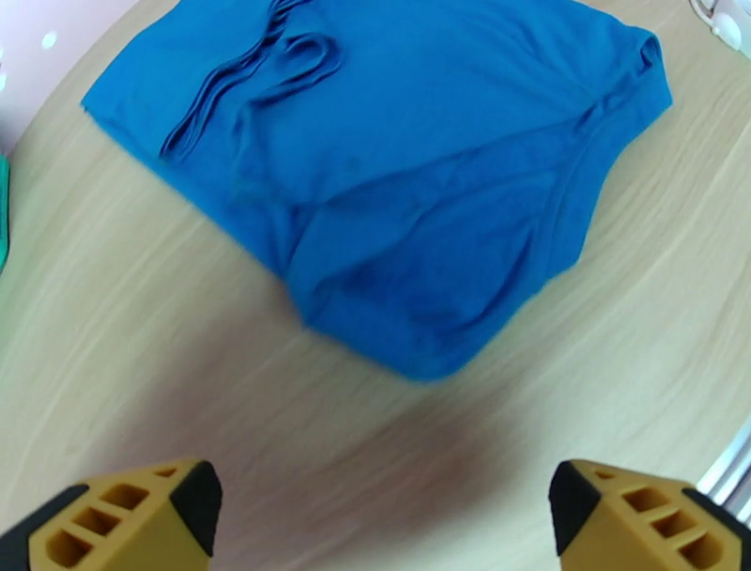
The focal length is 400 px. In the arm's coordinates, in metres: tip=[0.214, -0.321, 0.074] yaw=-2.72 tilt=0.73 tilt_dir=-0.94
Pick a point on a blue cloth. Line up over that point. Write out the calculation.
Blue cloth: pixel (410, 155)
Going straight down, the gripper lands at: (415, 447)
Offset right in the picture ≈ 0.001 m
Offset up in the picture ≈ 0.131 m
Picture right, in the arm's axes = (cos(yaw), sin(yaw)) = (cos(-2.72), sin(-2.72)) = (-0.912, -0.409)
Picture up, in the arm's axes = (-sin(yaw), cos(yaw)) = (0.409, -0.912)
Move = offset right · picture right + offset up · picture up = 0.001 · (-0.912, -0.409) + 0.131 · (0.409, -0.912) = (0.053, -0.120) m
Goal = tip + move = (0.214, -0.321) + (0.053, -0.120) = (0.267, -0.441) m
Length of the move = √(0.053² + (-0.120)²) = 0.131 m
Already lined up (within 0.02 m)? 0.131 ≥ 0.02, so no
